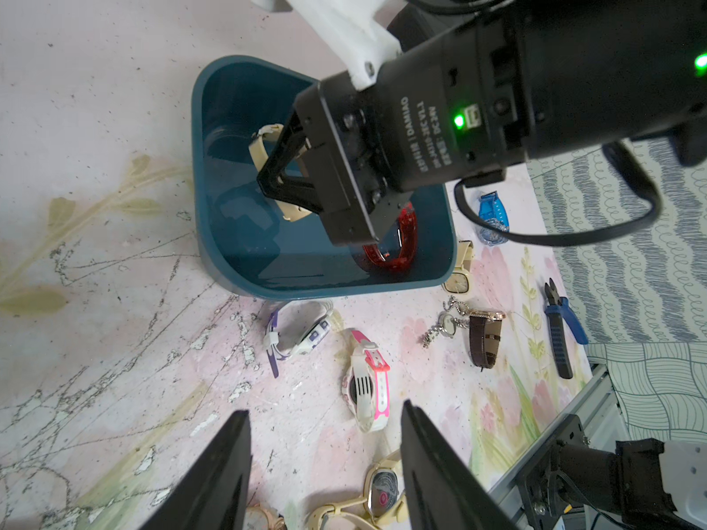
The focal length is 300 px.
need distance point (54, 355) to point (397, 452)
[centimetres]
Approximately 25.7 cm
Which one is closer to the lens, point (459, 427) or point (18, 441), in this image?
Point (18, 441)
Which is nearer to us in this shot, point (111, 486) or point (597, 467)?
Point (111, 486)
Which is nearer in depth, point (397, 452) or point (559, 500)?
Point (397, 452)
